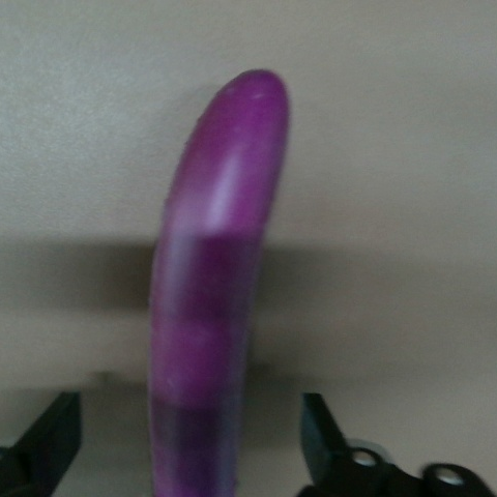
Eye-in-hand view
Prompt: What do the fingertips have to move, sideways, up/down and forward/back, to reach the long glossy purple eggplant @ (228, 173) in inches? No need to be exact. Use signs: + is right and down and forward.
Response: (1, -4, -1)

